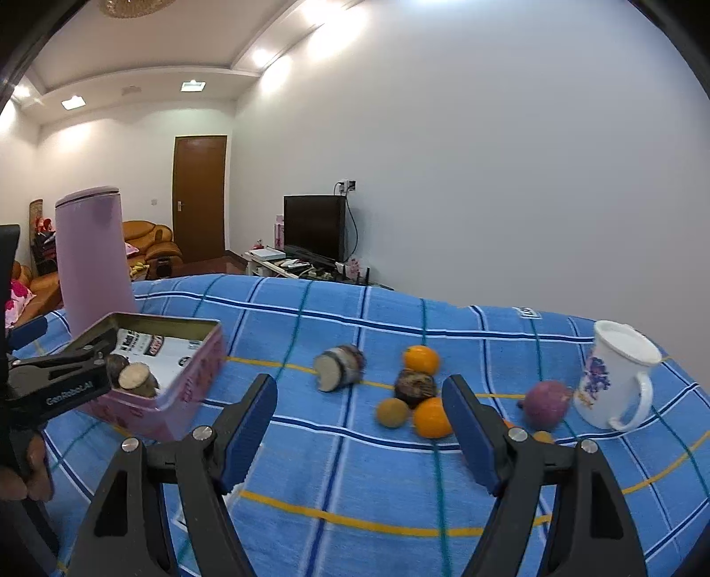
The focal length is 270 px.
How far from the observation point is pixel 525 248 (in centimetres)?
103.4

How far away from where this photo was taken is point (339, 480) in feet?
0.536

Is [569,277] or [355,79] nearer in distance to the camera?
[569,277]

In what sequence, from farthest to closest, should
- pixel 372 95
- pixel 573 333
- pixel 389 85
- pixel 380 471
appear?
pixel 372 95
pixel 389 85
pixel 573 333
pixel 380 471

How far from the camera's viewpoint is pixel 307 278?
5.566 feet

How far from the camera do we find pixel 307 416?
226 millimetres

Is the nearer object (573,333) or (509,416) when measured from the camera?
(509,416)

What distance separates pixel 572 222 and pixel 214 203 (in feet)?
14.664

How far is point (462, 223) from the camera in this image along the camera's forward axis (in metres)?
1.246

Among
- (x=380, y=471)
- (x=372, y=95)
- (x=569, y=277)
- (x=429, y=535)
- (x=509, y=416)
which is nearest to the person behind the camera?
(x=429, y=535)

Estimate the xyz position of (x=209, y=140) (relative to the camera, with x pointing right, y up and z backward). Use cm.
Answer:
(-234.6, 261.7, -326.4)

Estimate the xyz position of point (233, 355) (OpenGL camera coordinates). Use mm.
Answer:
(-153, -60, -306)

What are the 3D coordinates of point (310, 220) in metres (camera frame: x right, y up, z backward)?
(-0.353, 0.631, -1.940)

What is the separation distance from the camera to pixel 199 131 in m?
3.089

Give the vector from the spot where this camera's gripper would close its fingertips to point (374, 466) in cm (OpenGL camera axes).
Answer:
(1.1, -8.3, -4.9)

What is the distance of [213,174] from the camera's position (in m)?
3.517

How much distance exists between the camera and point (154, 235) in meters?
2.763

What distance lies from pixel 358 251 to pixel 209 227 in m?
3.199

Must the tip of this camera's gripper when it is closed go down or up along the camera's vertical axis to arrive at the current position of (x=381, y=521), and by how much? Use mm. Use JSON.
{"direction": "down", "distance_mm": 101}

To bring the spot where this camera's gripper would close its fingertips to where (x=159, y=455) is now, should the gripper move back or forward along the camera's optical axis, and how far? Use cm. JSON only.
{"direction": "back", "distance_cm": 6.9}

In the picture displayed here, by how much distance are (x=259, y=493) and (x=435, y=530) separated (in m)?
0.120

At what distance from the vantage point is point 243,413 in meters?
0.082

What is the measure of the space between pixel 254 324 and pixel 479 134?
1.325 m

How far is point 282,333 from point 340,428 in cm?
15.6

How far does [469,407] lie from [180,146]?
4683 millimetres

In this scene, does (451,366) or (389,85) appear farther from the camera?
(389,85)

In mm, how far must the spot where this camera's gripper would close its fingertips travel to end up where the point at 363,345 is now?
189
